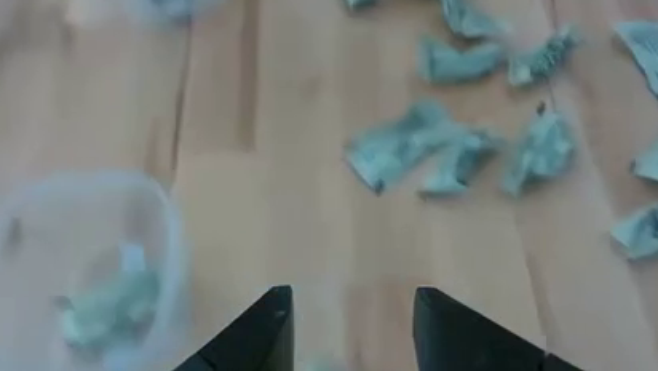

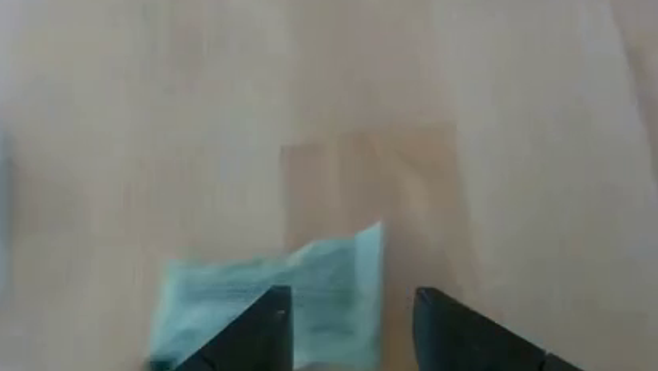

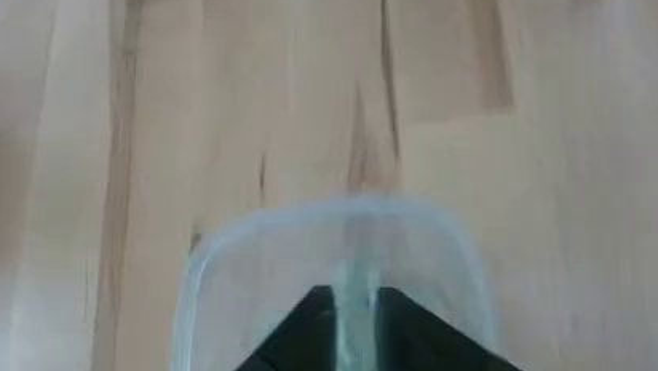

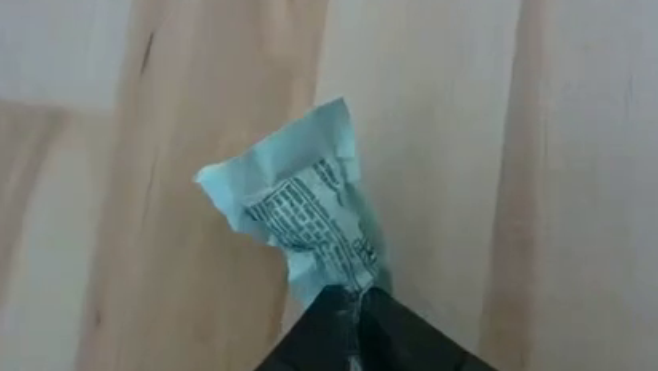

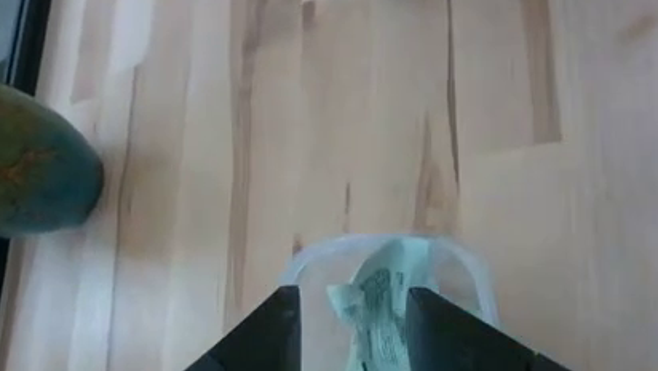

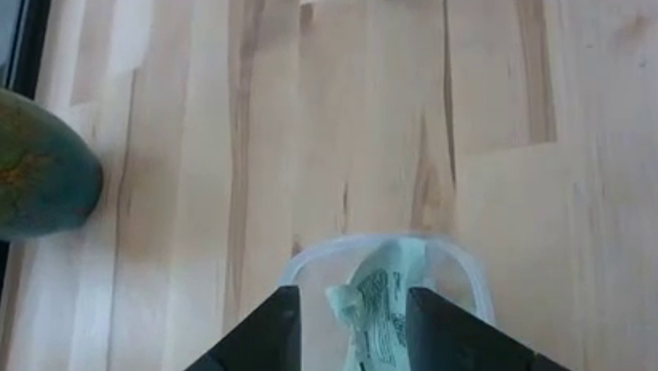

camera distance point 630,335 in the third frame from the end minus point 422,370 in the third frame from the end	45 millimetres
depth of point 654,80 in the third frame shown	183 millimetres
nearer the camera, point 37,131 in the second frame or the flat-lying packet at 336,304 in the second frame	The flat-lying packet at 336,304 in the second frame
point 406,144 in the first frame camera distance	273 millimetres
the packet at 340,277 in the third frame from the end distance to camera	105 millimetres
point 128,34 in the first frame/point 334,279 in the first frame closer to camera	Point 334,279 in the first frame
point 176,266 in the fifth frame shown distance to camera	302 millimetres
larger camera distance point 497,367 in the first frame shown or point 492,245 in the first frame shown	Point 492,245 in the first frame shown
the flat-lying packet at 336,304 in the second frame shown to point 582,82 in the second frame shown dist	77 millimetres
